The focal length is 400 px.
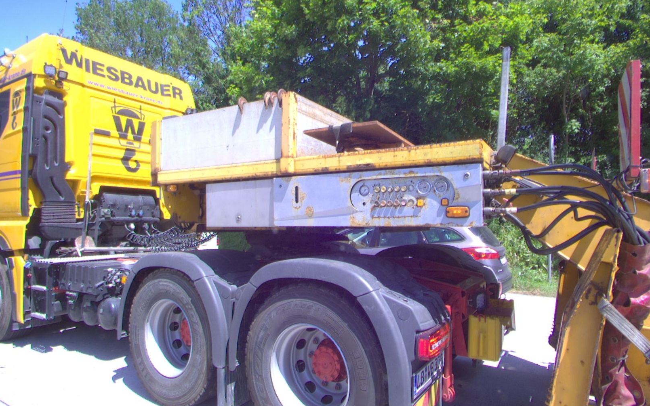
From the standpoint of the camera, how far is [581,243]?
6.98 ft

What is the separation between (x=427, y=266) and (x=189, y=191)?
2176mm

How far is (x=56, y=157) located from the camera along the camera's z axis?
15.9 ft

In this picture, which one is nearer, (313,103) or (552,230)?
(552,230)

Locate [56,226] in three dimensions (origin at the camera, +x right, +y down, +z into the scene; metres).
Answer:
(-3.18, 0.26, 4.73)

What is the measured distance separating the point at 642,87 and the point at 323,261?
270cm

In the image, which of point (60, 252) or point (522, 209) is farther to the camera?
point (60, 252)

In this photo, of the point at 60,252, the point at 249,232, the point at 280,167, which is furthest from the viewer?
the point at 60,252

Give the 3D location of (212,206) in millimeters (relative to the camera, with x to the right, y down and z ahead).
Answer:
(-984, 26, 3492)

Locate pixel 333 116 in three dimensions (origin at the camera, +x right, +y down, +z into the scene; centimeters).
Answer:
(6, -57, 274)

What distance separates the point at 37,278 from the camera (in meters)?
4.48

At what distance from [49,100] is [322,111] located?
3.85 metres

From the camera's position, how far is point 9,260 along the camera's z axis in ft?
15.1

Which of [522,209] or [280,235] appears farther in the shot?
[280,235]

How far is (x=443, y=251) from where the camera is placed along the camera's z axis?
384 cm

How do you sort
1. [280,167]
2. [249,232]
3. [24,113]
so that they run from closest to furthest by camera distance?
[280,167] → [249,232] → [24,113]

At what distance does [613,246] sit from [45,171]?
544cm

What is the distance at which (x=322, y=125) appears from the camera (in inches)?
105

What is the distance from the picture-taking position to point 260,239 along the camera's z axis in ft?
10.4

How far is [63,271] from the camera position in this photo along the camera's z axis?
4.37 m

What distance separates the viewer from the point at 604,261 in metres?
1.85

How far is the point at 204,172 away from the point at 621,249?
94.5 inches

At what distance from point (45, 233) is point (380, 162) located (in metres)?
4.39
